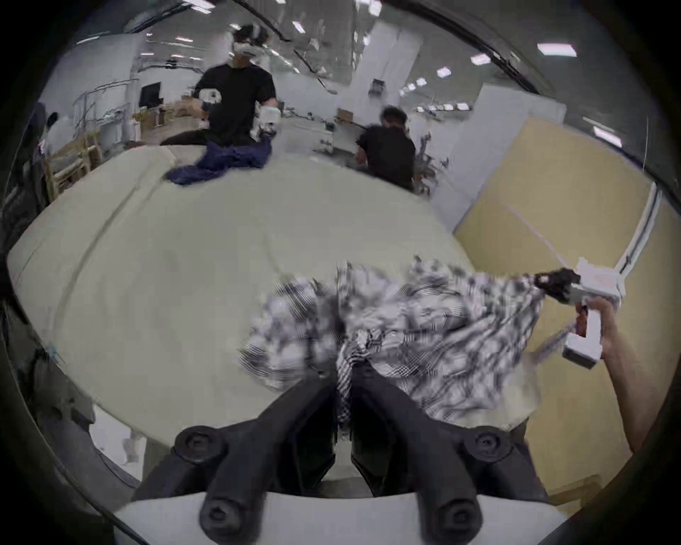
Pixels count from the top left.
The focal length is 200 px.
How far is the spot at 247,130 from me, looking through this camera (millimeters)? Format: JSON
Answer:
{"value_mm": 990}
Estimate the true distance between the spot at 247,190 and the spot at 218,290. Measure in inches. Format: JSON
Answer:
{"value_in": 16}
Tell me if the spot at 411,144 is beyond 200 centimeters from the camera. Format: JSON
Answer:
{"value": false}
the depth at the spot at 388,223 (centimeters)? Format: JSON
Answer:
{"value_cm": 66}
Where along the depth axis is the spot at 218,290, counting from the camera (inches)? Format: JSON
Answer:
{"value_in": 11}
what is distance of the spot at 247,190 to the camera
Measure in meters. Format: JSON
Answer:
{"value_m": 0.54}
